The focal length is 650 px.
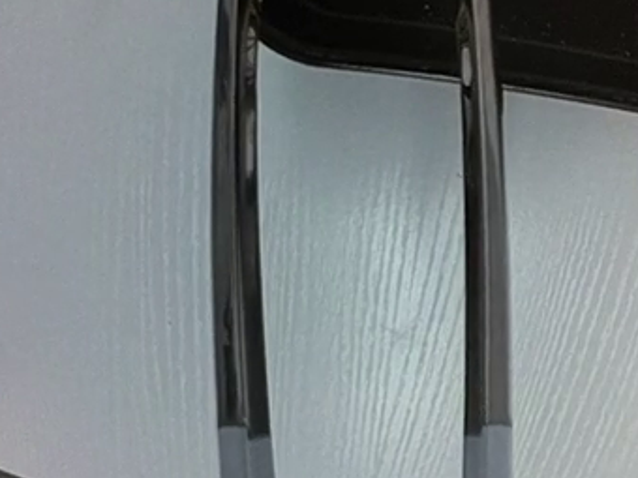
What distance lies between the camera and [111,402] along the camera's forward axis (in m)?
0.275

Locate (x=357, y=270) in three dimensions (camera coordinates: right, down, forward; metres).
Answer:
(0.014, 0.012, 0.233)

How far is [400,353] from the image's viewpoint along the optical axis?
9.49 inches

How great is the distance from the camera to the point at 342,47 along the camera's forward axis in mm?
190

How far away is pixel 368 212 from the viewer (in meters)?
0.226

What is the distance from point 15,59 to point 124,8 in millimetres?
53

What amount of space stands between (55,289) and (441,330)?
0.530ft

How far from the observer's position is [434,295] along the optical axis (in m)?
0.231

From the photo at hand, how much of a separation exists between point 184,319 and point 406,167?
107 millimetres

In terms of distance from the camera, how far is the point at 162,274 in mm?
249

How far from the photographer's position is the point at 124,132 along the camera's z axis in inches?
9.19

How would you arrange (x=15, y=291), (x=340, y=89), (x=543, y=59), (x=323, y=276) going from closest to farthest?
(x=543, y=59), (x=340, y=89), (x=323, y=276), (x=15, y=291)

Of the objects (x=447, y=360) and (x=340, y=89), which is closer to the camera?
(x=340, y=89)

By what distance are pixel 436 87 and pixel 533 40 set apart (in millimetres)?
36

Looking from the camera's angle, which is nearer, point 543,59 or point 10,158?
point 543,59

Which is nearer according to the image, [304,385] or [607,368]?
[607,368]

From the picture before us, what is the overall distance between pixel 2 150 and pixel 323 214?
0.138 meters

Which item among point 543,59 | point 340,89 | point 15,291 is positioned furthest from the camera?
point 15,291

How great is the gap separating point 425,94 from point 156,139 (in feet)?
0.323

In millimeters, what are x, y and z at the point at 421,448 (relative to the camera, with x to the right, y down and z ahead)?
(41, 86, 253)

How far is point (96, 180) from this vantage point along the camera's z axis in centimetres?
24.2

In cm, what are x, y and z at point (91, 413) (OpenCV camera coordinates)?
(-10.6, 8.0, 28.0)

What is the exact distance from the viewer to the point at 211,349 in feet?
0.839
